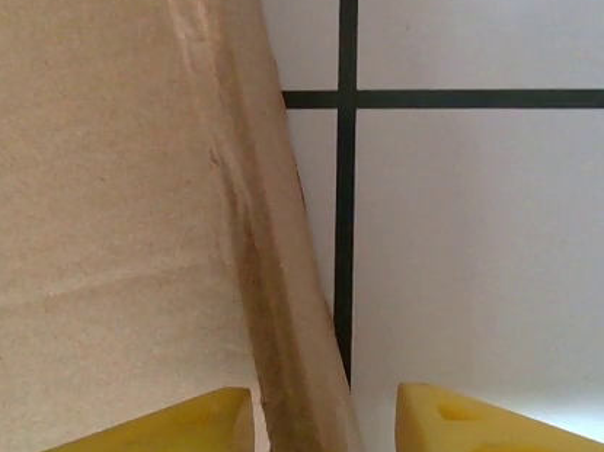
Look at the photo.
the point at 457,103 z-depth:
0.12 m.
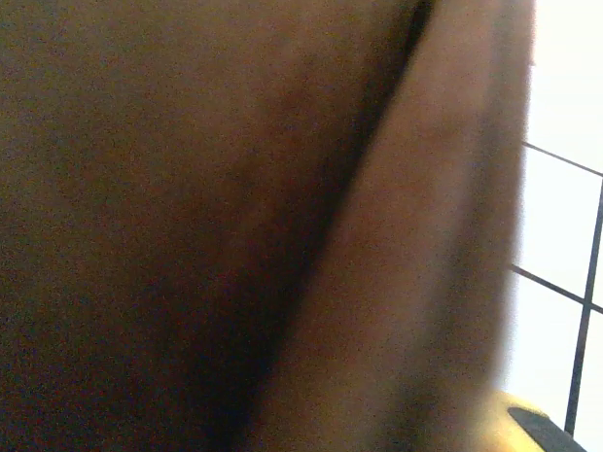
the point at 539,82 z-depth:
0.29 m.
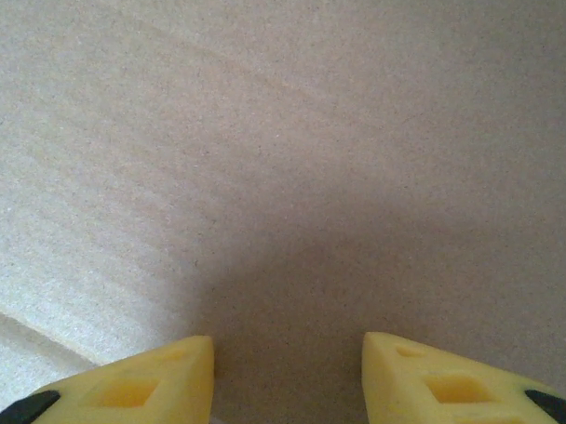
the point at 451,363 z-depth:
0.07 m.
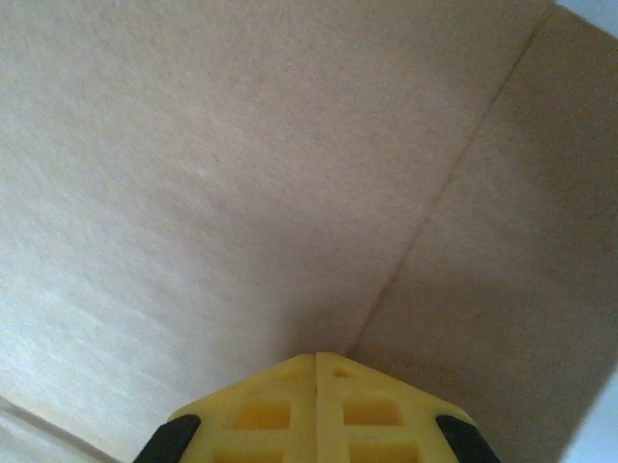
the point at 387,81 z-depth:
0.09 m.
